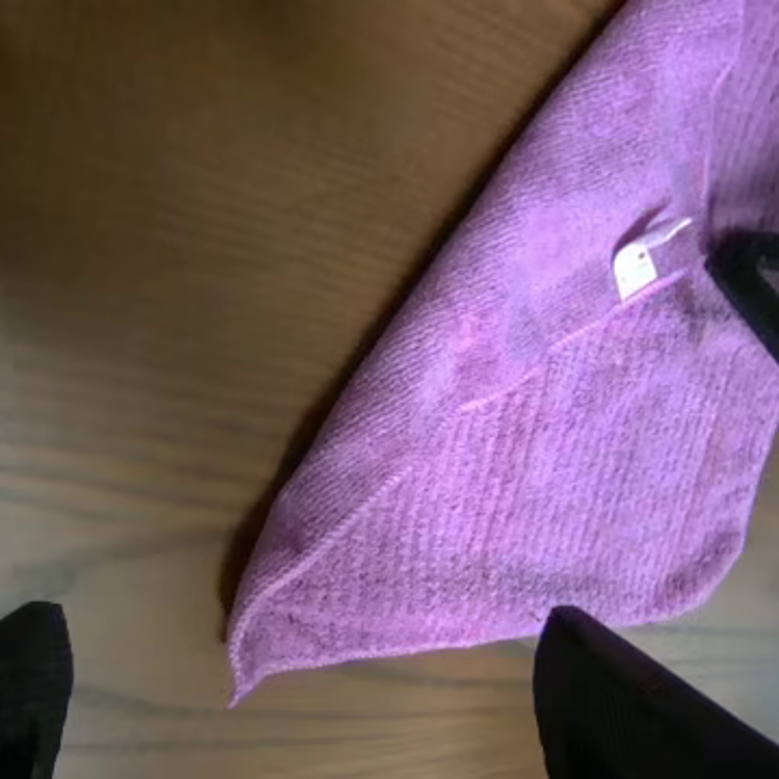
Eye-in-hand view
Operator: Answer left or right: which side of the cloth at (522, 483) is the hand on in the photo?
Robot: Left.
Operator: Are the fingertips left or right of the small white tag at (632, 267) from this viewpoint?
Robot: Left.
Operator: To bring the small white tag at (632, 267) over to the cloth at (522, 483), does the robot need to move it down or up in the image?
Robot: Down.
